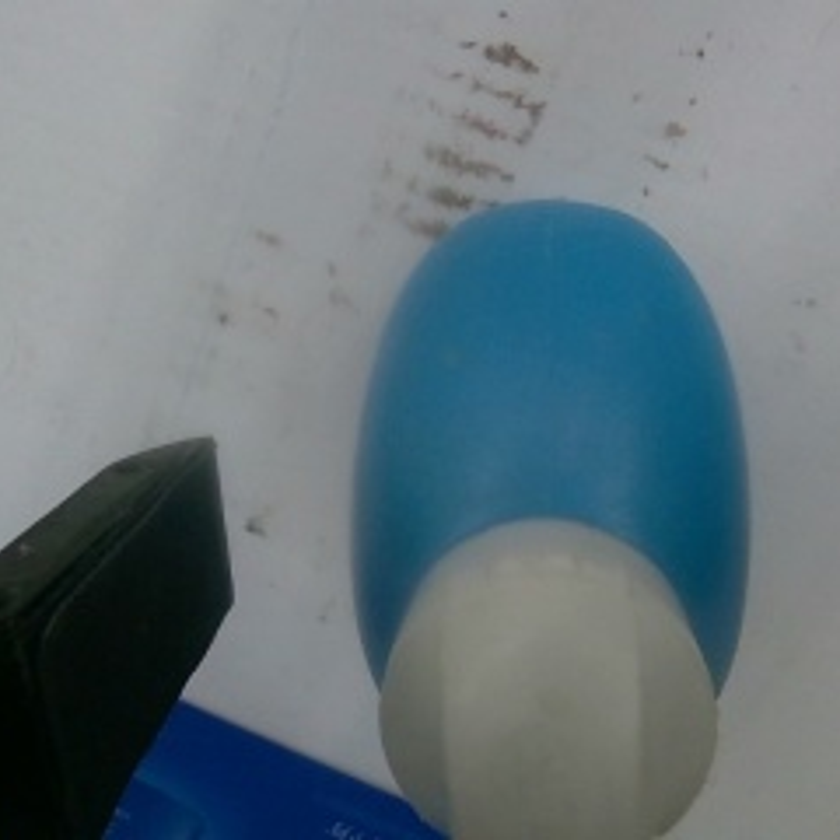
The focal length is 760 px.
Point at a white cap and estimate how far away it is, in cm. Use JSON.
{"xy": [547, 698], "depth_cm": 6.6}
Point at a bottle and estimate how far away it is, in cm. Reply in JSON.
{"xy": [547, 523], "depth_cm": 8.0}
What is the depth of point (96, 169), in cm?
24.9
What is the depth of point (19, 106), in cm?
24.5
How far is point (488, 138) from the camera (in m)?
0.236
